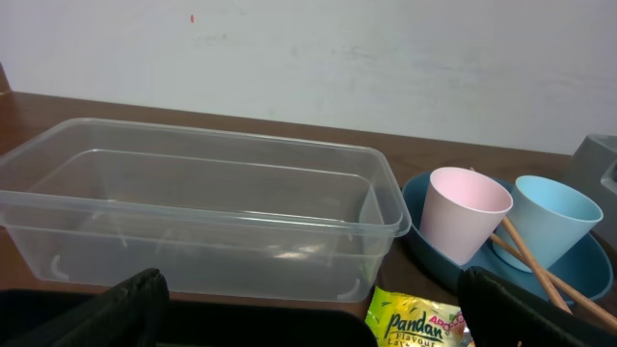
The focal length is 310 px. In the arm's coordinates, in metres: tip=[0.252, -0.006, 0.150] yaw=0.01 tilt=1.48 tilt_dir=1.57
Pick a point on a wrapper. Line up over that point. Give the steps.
Wrapper: at (419, 323)
Going straight down, the gripper lands: below the image
Gap right in the image ≈ 0.103 m
Gap up in the image ≈ 0.079 m
Image right, in the arm's axes = (cos(yaw), sin(yaw)) = (cos(0.01), sin(0.01)) = (1.000, 0.010)
Image up, in the arm's axes = (-sin(yaw), cos(yaw)) = (-0.010, 1.000)
Move = gap right · image right + gap up · image up = 0.103 · (1.000, 0.010) + 0.079 · (-0.010, 1.000) = (0.102, 0.080) m
Goal = tip + move = (0.252, -0.006) + (0.102, 0.080) = (0.354, 0.074) m
Length of the move = √(0.102² + 0.080²) = 0.130 m
Already lined up (within 0.02 m)? 0.130 ≥ 0.02, so no
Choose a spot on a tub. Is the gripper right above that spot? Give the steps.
Tub: at (193, 212)
Going straight down, the gripper lands: below the image
Gap right in the image ≈ -0.072 m
Gap up in the image ≈ 0.108 m
Image right, in the arm's axes = (cos(yaw), sin(yaw)) = (cos(0.01), sin(0.01)) = (1.000, 0.010)
Image up, in the arm's axes = (-sin(yaw), cos(yaw)) = (-0.010, 1.000)
Move = gap right · image right + gap up · image up = -0.072 · (1.000, 0.010) + 0.108 · (-0.010, 1.000) = (-0.073, 0.107) m
Goal = tip + move = (0.252, -0.006) + (-0.073, 0.107) = (0.179, 0.101) m
Length of the move = √((-0.073)² + 0.107²) = 0.130 m
Lined up (within 0.02 m)? 0.130 ≥ 0.02, so no
